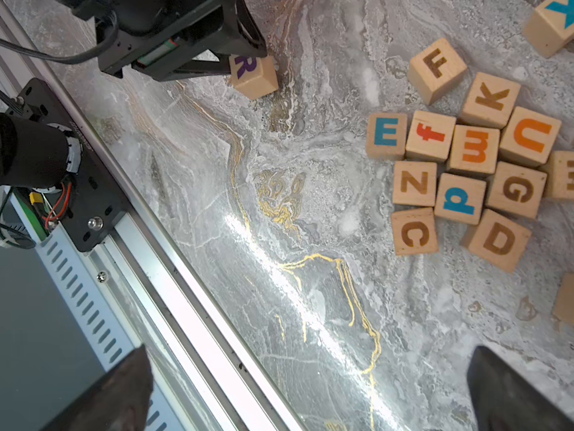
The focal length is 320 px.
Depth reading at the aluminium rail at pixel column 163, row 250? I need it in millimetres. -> ~328 mm.
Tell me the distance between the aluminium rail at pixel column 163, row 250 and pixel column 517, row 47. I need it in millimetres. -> ~352 mm.
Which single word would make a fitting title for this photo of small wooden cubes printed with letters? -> Alphabet
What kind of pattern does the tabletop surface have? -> It has a grey marbled pattern with white and gold veins.
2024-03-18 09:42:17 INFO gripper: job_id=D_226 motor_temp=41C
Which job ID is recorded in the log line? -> D_226
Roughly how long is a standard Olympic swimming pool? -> 50 metres
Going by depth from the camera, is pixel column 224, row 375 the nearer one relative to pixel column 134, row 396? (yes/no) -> No.
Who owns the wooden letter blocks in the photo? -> The photo can't tell us
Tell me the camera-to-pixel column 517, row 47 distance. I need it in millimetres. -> ~234 mm.
